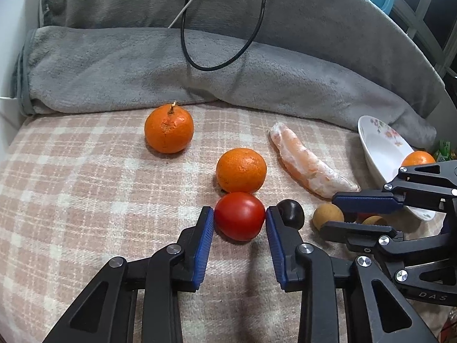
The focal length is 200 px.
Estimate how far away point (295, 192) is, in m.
0.163
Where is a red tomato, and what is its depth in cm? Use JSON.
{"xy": [240, 216], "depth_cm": 11.1}
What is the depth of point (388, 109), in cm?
27.2
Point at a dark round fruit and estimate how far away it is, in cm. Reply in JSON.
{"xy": [290, 213], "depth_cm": 12.6}
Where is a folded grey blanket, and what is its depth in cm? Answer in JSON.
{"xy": [180, 71], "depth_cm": 17.1}
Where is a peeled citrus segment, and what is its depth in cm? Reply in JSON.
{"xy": [310, 164], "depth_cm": 15.7}
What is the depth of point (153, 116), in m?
0.136
